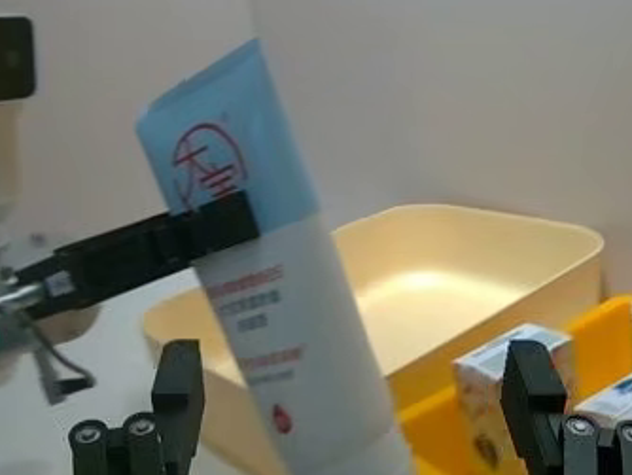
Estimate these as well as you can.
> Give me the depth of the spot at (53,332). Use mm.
Maybe 354 mm.
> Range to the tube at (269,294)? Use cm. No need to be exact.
27 cm from the camera.
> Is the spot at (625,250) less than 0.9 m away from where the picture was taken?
yes
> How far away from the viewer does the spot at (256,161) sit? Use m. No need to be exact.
About 0.26 m from the camera.
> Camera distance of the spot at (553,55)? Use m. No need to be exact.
Roughly 0.61 m.
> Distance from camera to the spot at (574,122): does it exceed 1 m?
no
